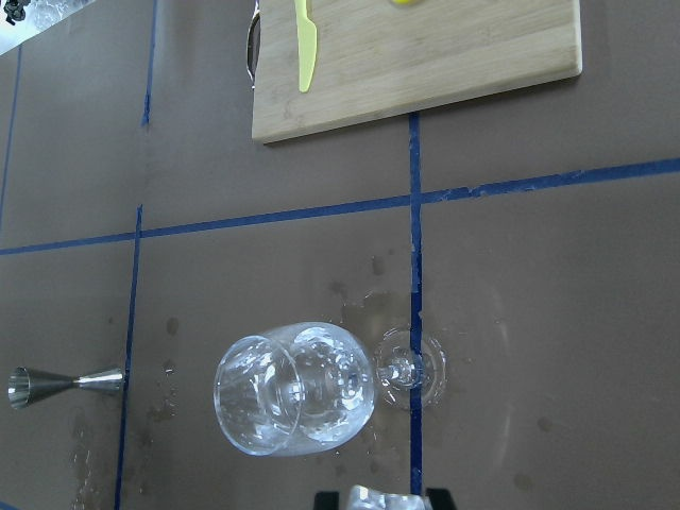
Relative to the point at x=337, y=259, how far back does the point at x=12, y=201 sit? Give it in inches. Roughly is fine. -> Roughly 15in farther from the camera.
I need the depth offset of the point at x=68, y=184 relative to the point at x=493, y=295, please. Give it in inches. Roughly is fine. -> By about 15in.
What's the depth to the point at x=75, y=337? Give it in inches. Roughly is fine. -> Approximately 28in.
